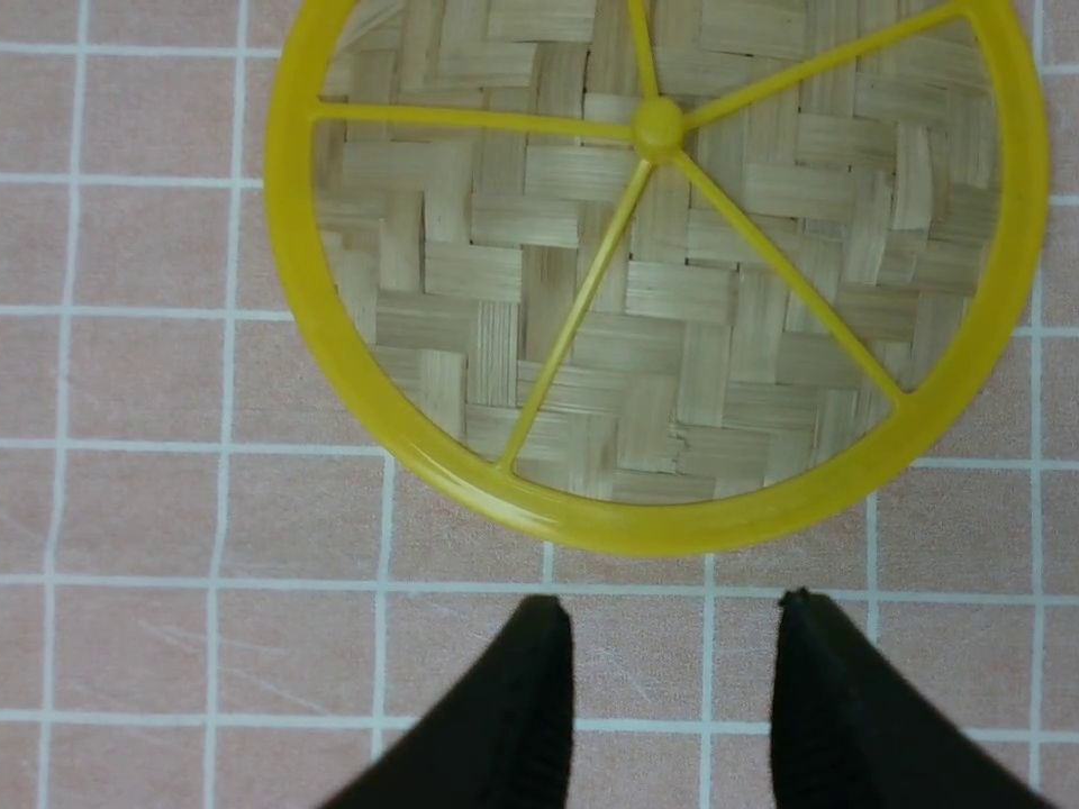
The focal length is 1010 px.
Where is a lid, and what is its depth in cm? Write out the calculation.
Location: (661, 282)
Edges: (283, 276), (1031, 276)
Apparent size = 1031 - 283 = 748 px
True size ≈ 20.7 cm
Depth = focal length × true size / apparent size = 1010 × 20.7 / 748 = 28.0 cm
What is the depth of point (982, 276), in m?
0.281
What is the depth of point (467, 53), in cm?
27.5
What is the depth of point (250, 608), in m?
0.291
